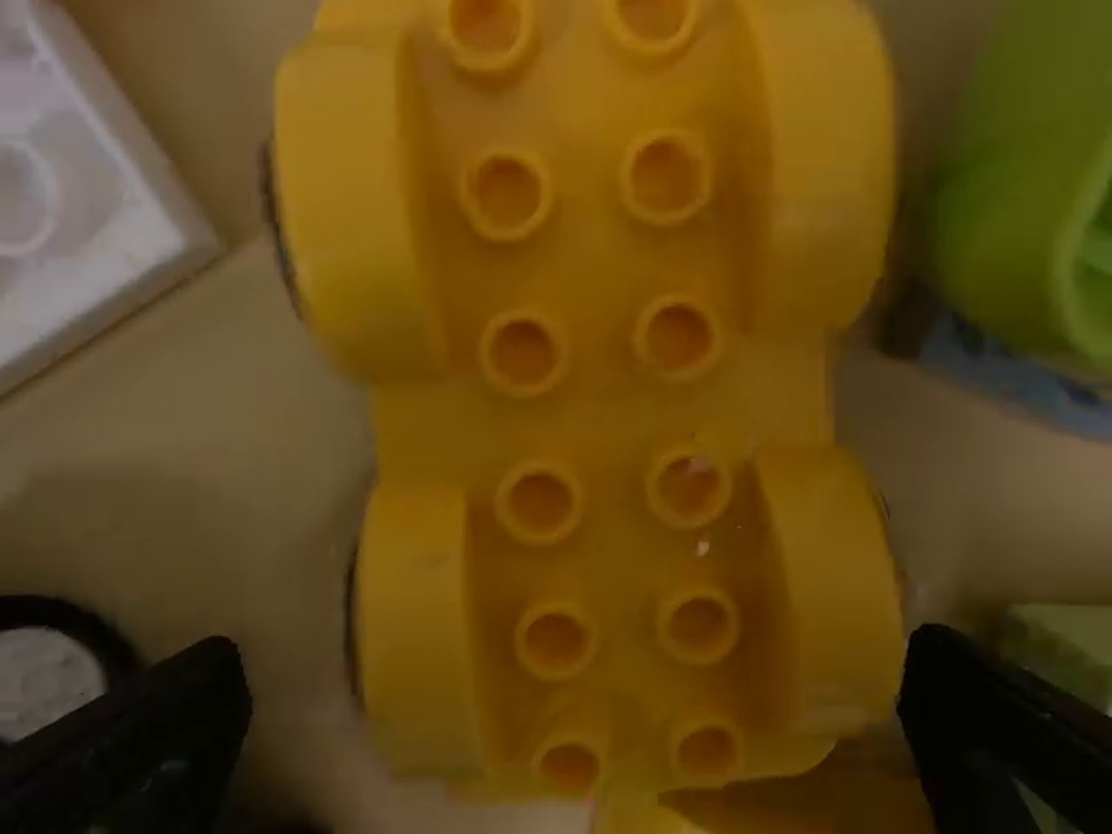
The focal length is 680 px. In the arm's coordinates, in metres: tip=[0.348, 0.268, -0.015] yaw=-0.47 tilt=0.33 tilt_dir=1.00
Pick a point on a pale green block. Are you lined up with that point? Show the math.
Pale green block: at (1064, 647)
Where the gripper would land: (574, 669)
Error right in the image ≈ 0.065 m
Error up in the image ≈ 0.005 m
Image right, in the arm's axes = (cos(yaw), sin(yaw)) = (cos(-0.47), sin(-0.47)) = (0.892, -0.453)
Image up, in the arm's axes = (-sin(yaw), cos(yaw)) = (0.453, 0.892)
Move = error right × image right + error up × image up = 0.065 × (0.892, -0.453) + 0.005 × (0.453, 0.892) = (0.060, -0.025) m
Goal = tip + move = (0.348, 0.268) + (0.060, -0.025) = (0.408, 0.243) m
Distance to move = √(0.060² + (-0.025)²) = 0.065 m
Lined up (within 0.02 m)? 0.065 ≥ 0.02, so no
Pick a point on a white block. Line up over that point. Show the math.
White block: at (70, 191)
Where the gripper would land: (574, 669)
Error right in the image ≈ -0.059 m
Error up in the image ≈ 0.064 m
Image right, in the arm's axes = (cos(yaw), sin(yaw)) = (cos(-0.47), sin(-0.47)) = (0.892, -0.453)
Image up, in the arm's axes = (-sin(yaw), cos(yaw)) = (0.453, 0.892)
Move = error right × image right + error up × image up = -0.059 × (0.892, -0.453) + 0.064 × (0.453, 0.892) = (-0.024, 0.084) m
Goal = tip + move = (0.348, 0.268) + (-0.024, 0.084) = (0.324, 0.352) m
Distance to move = √((-0.024)² + 0.084²) = 0.087 m
Lined up before the move (within 0.02 m)? 0.087 ≥ 0.02, so no
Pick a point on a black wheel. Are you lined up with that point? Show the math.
Black wheel: at (51, 671)
Where the gripper would land: (574, 669)
Error right in the image ≈ -0.070 m
Error up in the image ≈ 0.003 m
Image right, in the arm's axes = (cos(yaw), sin(yaw)) = (cos(-0.47), sin(-0.47)) = (0.892, -0.453)
Image up, in the arm's axes = (-sin(yaw), cos(yaw)) = (0.453, 0.892)
Move = error right × image right + error up × image up = -0.070 × (0.892, -0.453) + 0.003 × (0.453, 0.892) = (-0.061, 0.034) m
Goal = tip + move = (0.348, 0.268) + (-0.061, 0.034) = (0.287, 0.302) m
Distance to move = √((-0.061)² + 0.034²) = 0.070 m
Lined up (within 0.02 m)? 0.070 ≥ 0.02, so no
